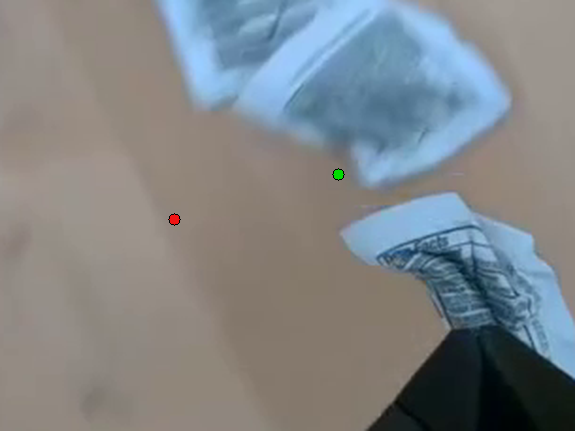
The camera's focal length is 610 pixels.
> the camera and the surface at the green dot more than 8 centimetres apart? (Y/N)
Y.
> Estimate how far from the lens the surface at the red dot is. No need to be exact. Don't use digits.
Eighteen centimetres.
